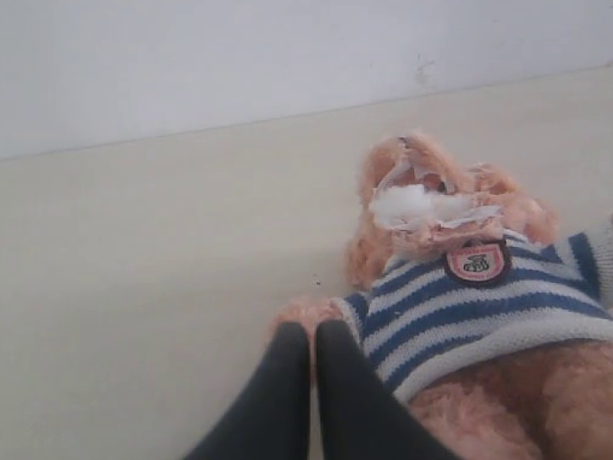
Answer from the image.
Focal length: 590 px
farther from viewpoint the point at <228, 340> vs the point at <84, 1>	point at <84, 1>
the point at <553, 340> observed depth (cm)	24.6
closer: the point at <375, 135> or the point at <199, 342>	point at <199, 342>
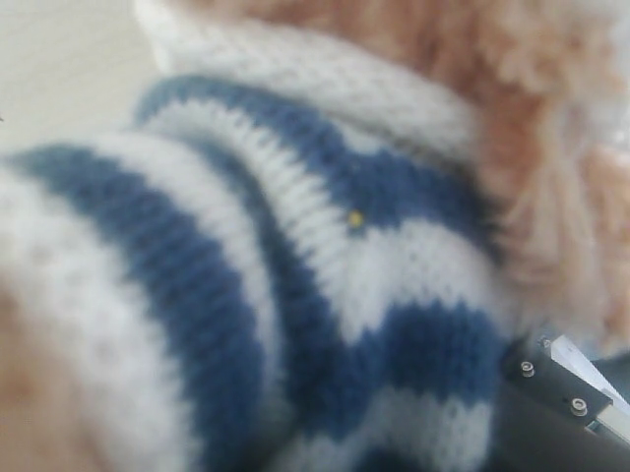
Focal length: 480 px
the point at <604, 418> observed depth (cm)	31.8
